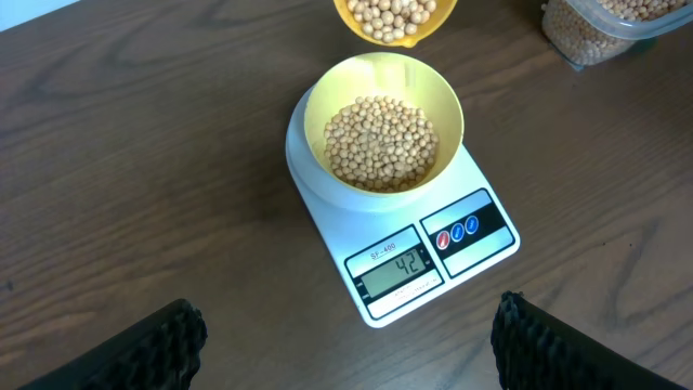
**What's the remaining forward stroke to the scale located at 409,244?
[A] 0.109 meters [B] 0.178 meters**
B

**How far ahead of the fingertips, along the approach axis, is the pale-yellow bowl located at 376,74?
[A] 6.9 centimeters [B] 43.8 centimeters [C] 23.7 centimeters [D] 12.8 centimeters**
C

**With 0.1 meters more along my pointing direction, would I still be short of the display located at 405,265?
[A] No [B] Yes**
B

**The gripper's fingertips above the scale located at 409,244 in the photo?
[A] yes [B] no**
B

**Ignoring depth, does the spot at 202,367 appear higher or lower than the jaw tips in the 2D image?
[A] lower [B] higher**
A

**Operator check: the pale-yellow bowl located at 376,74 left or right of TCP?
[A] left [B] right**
B

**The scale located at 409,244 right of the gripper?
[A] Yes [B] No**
A

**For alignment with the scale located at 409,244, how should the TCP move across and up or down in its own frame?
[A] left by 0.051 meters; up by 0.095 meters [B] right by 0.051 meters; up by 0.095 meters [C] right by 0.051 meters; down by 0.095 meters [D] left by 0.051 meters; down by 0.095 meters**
C

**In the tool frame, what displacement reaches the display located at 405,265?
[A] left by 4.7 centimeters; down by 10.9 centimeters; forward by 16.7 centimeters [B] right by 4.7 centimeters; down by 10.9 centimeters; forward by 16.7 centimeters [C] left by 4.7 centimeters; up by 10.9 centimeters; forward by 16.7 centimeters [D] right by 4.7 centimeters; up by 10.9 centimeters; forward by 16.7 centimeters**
B

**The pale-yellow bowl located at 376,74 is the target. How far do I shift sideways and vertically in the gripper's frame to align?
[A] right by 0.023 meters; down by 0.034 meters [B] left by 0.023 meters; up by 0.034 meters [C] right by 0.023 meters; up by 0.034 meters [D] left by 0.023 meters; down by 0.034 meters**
C

